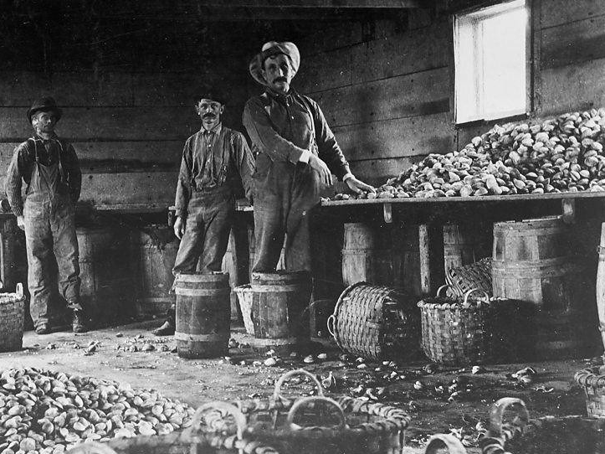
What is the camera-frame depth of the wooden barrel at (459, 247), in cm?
556.6
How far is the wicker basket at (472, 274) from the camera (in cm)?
538.3
